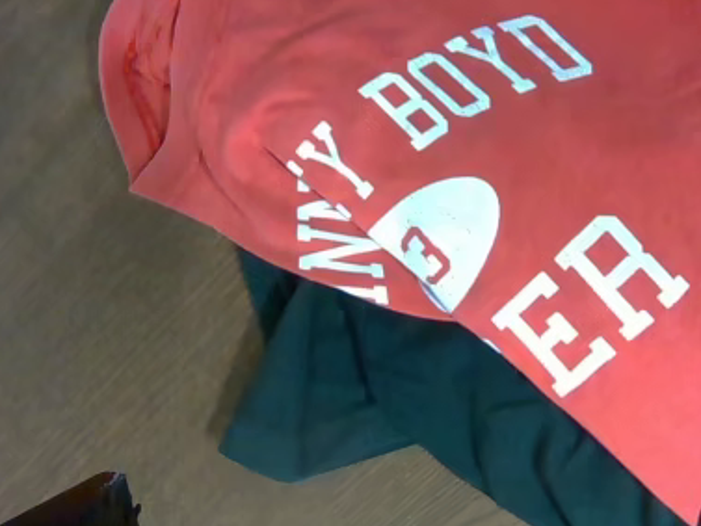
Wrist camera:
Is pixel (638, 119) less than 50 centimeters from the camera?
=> Yes
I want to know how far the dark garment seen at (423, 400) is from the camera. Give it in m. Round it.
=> 0.30 meters
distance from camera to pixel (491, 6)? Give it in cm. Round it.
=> 28 centimeters
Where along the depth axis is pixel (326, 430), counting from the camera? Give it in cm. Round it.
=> 31 centimeters
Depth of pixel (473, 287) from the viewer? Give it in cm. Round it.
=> 28 centimeters
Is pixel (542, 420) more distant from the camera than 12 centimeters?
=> Yes
